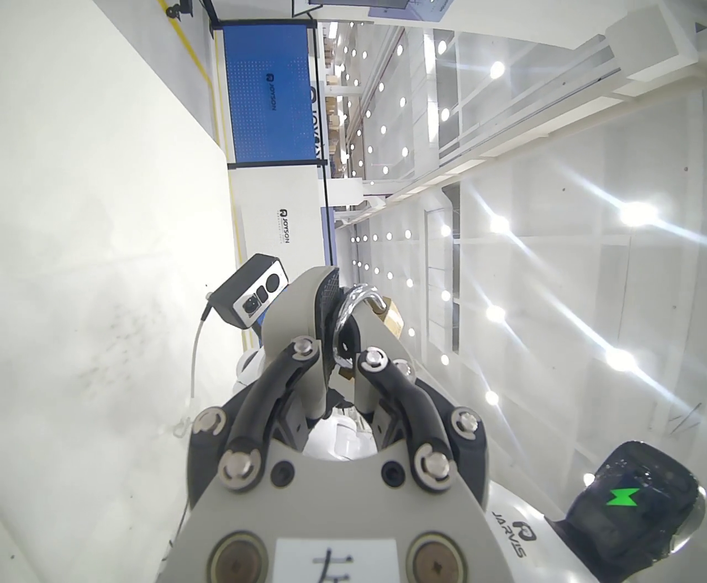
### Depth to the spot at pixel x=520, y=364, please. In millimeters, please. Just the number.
4148

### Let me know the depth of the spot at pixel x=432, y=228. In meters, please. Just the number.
5.352

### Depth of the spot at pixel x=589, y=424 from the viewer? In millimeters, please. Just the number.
3390

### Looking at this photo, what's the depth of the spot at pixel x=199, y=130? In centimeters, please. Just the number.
48.3

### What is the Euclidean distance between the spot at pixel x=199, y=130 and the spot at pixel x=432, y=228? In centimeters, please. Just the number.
538.6

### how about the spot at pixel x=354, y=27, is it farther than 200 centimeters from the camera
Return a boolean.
True

